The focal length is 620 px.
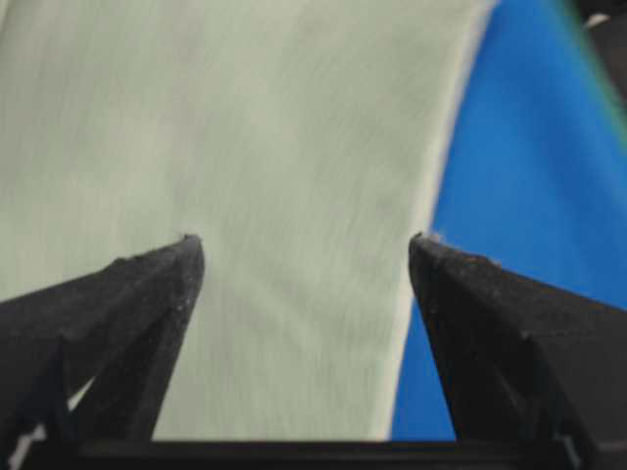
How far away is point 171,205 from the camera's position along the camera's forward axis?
311 millimetres

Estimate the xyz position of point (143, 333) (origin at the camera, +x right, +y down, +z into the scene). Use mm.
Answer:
(-35, 23, 137)

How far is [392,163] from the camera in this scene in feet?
1.041

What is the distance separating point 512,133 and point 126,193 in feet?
0.653

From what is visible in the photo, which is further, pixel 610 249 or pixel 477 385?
pixel 610 249

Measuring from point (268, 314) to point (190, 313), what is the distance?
0.143 meters

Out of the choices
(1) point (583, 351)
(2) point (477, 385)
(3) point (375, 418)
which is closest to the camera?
(1) point (583, 351)

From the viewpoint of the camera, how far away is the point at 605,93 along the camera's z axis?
1.065 feet

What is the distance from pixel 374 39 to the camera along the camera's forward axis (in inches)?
12.99

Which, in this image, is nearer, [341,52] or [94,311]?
[94,311]

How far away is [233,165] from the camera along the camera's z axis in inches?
12.38

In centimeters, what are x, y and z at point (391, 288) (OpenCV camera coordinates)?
(4.3, 2.8, 30.2)

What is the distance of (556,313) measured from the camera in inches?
4.05

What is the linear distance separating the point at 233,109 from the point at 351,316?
4.81 inches

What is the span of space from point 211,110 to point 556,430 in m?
0.266

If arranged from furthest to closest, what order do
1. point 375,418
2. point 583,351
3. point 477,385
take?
point 375,418 → point 477,385 → point 583,351

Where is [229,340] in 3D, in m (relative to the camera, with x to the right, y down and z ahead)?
(-0.035, 0.052, 0.297)

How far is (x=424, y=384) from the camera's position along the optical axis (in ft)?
0.971

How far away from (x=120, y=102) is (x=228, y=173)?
0.070 m

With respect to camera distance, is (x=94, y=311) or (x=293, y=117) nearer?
(x=94, y=311)

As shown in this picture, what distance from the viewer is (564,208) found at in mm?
311

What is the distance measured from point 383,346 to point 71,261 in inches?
6.22

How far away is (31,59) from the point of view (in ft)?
1.086
